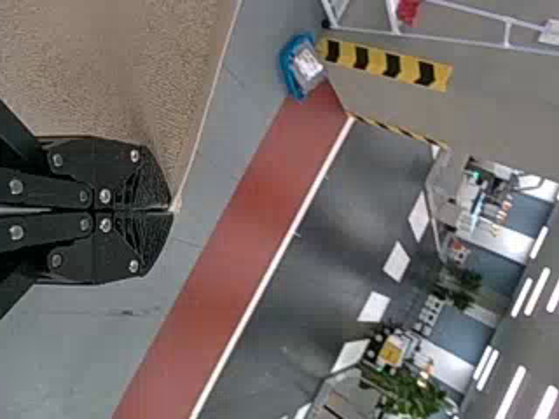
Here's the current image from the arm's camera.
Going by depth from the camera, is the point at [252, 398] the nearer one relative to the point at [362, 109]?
no
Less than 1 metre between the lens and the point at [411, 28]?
no
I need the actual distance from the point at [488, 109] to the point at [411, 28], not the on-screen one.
My estimate is 0.59 metres.
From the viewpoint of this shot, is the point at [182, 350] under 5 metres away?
yes
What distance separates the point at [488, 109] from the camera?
Looks like 1.87 metres.
